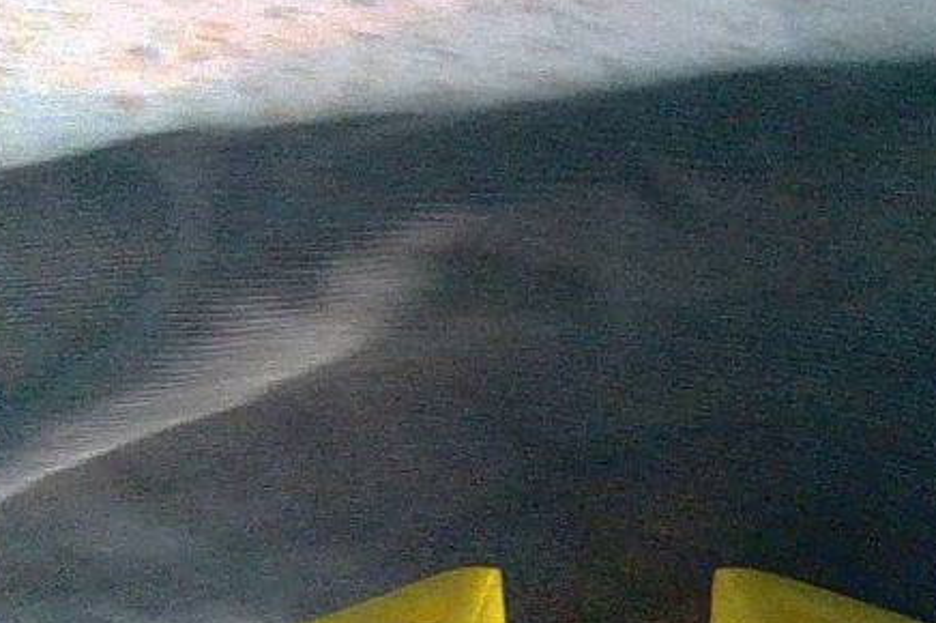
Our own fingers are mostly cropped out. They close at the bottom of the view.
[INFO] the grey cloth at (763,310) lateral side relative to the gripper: right
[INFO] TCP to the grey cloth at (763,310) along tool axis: 1.2 centimeters
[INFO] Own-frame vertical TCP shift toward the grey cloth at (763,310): up
